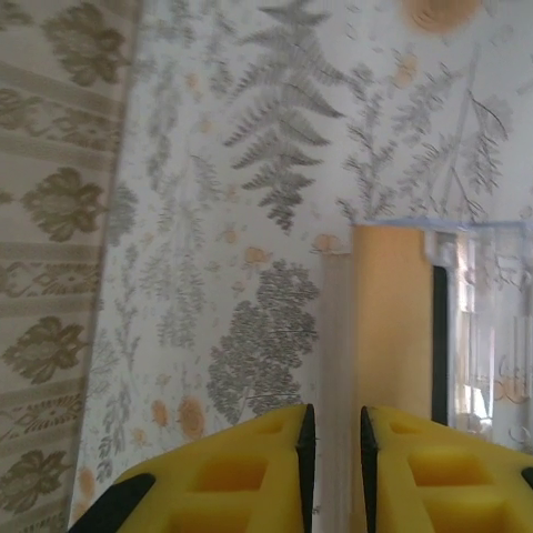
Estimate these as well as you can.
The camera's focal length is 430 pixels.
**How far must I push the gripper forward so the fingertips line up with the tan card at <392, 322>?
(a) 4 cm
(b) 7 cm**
a

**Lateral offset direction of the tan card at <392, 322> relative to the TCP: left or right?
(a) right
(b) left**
a

